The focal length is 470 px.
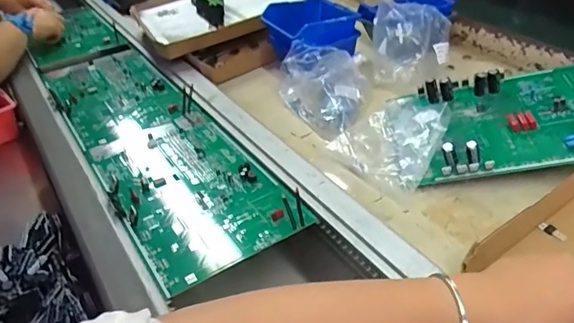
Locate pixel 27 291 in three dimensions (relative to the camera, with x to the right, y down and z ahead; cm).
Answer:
(-28.6, 14.3, 51.6)

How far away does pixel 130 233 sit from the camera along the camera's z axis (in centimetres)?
54.5

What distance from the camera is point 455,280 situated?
0.338 meters

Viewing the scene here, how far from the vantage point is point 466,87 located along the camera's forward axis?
68.0cm

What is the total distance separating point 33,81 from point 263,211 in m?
0.559

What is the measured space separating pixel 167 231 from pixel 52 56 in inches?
27.49

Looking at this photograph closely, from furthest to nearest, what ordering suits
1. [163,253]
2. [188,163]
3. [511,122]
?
[188,163], [511,122], [163,253]

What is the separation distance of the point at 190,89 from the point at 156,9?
0.373 meters

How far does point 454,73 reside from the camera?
0.788m

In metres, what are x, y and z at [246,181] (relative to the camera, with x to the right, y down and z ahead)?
(-0.052, 0.025, 0.604)

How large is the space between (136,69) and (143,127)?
0.225 metres

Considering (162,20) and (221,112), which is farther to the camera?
(162,20)

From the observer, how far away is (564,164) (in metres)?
0.531

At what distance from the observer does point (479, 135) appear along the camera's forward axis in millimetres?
604

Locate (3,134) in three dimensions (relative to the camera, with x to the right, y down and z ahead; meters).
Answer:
(-0.492, -0.047, 0.811)

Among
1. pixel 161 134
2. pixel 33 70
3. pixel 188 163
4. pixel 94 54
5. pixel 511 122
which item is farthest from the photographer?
pixel 94 54

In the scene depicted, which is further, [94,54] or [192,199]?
[94,54]

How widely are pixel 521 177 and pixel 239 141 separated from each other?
1.232 ft

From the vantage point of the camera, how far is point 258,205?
0.571m

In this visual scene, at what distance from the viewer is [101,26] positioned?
1174mm

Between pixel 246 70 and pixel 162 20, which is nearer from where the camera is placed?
pixel 246 70

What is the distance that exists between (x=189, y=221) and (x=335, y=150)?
0.218m

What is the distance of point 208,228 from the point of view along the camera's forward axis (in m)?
0.544
